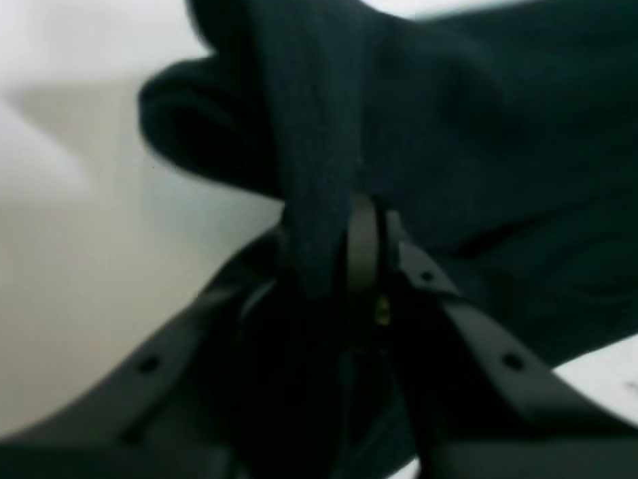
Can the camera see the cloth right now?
yep
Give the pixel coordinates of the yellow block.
The camera can't see the yellow block from here.
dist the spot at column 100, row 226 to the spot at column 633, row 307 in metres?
0.229 m
